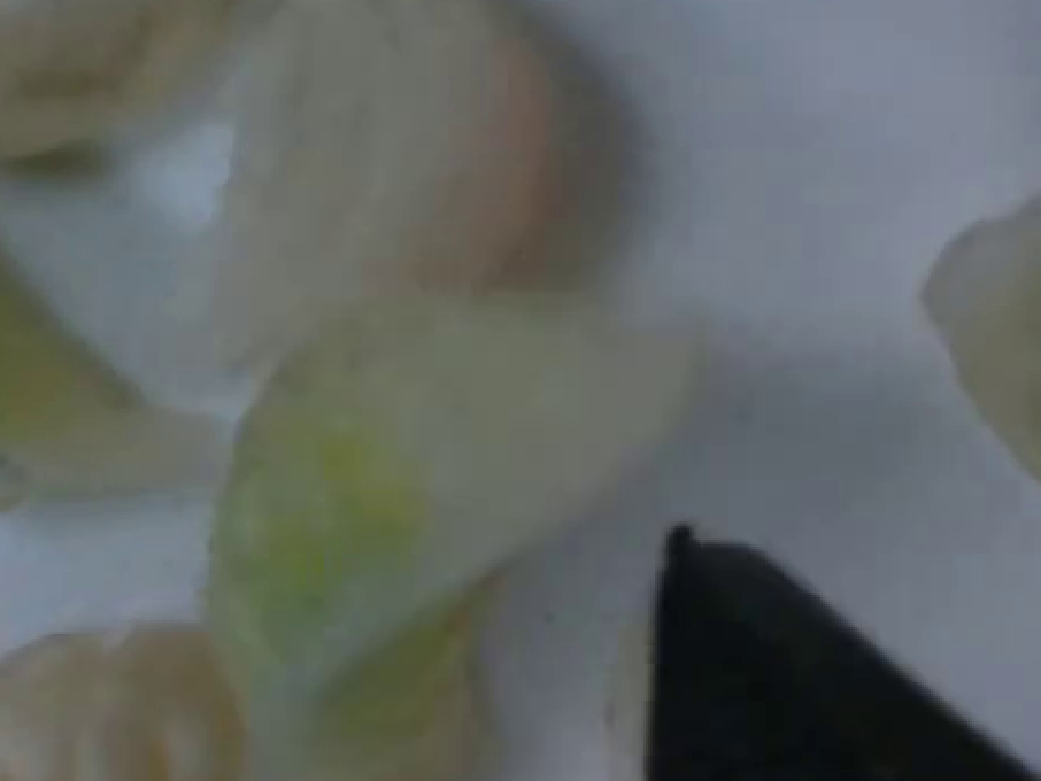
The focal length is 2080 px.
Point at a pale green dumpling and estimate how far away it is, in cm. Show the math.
Position in the image: (458, 414)
Edge pixels: (248, 778), (535, 296)
Size in the image = sqrt((535 - 248)**2 + (778 - 296)**2) = 561 px
Real size ~ 5.2 cm
Depth = focal length * real size / size in the image = 2080 * 5.2 / 561 = 19.3 cm
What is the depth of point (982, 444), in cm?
18.2
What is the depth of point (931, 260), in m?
0.181
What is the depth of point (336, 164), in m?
0.190
